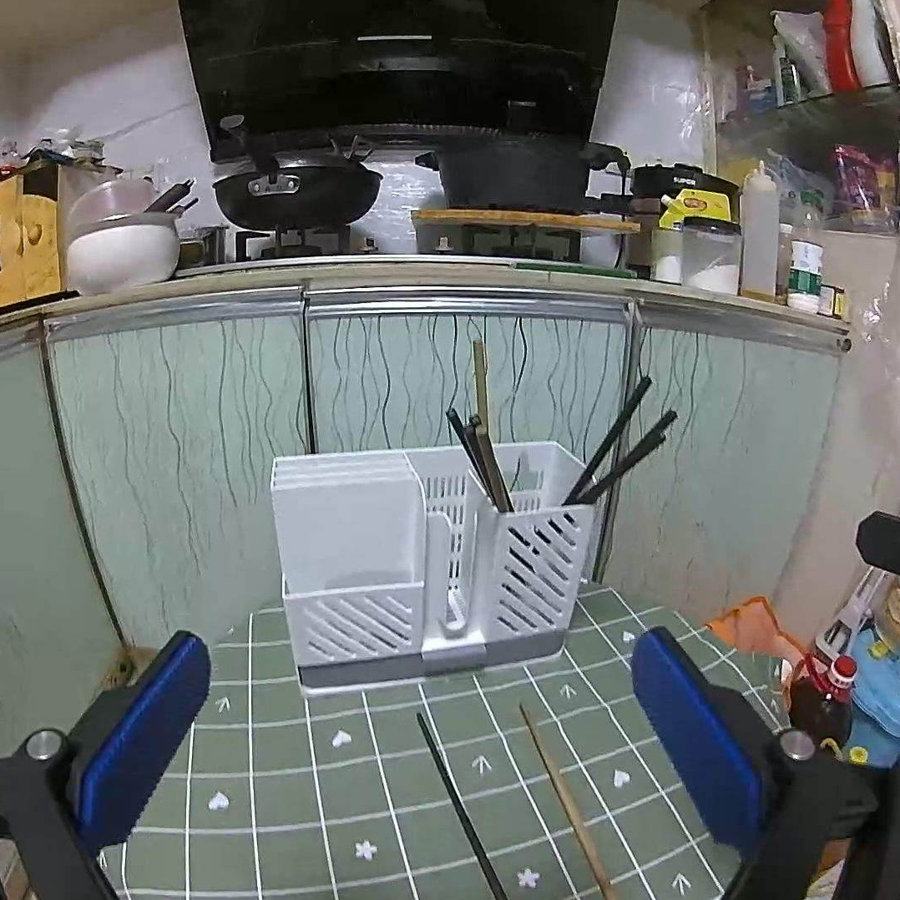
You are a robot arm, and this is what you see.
A straight line from the white utensil caddy at (407, 578) to the black pot at (485, 171) would be 74.4 cm long.
A straight line from the black chopstick at (652, 438) to the white bowl at (128, 254) would be 71.3 cm long.
The real width of the white utensil caddy is roughly 23.9 cm.
From where the picture was taken, the black pot at (485, 171) is about 76.3 cm away.
Between the black chopstick at (652, 438) and the white utensil caddy, the one that comes first in depth is the black chopstick.
The white bowl at (128, 254) appears at a camera distance of 59.9 cm.
